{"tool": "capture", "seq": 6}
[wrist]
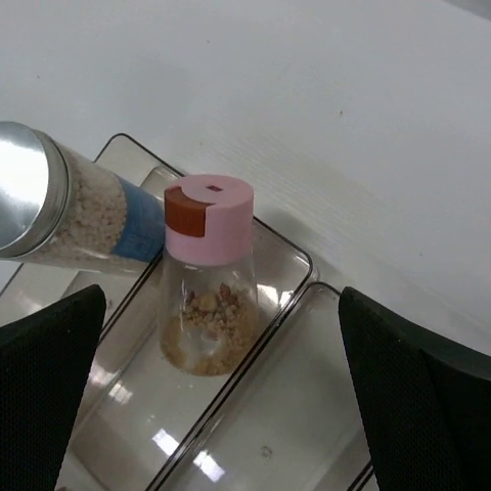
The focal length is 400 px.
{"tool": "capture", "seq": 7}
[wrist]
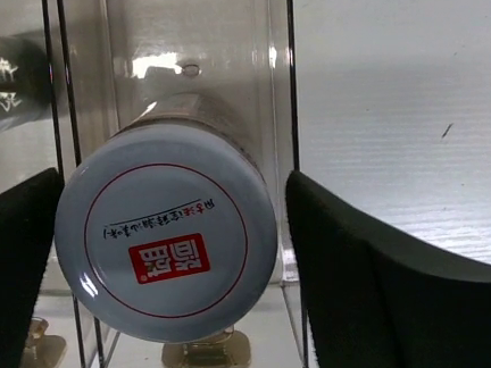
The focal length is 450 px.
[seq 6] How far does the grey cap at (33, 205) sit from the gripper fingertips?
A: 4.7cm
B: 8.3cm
B
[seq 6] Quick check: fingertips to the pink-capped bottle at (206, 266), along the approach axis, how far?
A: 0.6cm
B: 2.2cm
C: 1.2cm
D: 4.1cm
D
